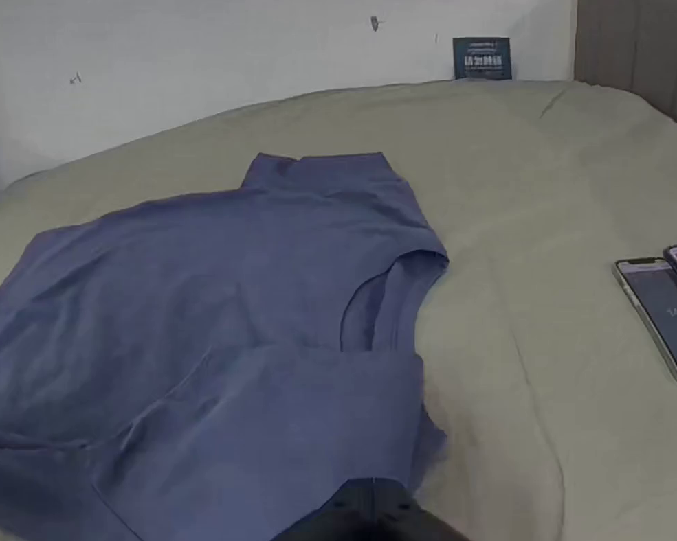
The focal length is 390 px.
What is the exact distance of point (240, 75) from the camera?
108.3 cm

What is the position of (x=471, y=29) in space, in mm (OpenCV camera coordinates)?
(371, -728, 981)

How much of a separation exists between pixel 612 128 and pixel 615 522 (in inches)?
24.73

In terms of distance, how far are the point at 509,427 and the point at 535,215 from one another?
257 millimetres

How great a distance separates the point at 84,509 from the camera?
0.199m

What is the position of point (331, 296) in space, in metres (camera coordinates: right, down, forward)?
(-0.006, 0.022, 0.336)

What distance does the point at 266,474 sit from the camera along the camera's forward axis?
0.207m

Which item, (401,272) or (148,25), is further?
(148,25)

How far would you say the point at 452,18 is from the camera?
967mm

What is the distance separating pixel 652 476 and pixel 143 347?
412 millimetres

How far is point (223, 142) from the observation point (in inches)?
30.82

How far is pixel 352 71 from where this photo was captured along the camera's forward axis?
1.078 metres

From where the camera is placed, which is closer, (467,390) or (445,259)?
(467,390)

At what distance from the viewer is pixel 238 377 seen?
26.5 cm

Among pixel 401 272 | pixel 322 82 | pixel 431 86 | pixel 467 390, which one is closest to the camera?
pixel 467 390

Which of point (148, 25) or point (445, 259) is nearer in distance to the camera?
point (445, 259)

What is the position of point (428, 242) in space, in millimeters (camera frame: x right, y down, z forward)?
(84, -28, 363)

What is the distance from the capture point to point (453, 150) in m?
0.541

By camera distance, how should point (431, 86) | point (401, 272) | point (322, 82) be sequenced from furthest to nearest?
1. point (322, 82)
2. point (431, 86)
3. point (401, 272)

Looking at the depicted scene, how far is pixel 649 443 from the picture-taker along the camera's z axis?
184 millimetres

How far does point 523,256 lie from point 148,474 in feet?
1.184

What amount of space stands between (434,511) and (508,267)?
22.8 centimetres

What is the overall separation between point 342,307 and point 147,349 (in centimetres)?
18.1
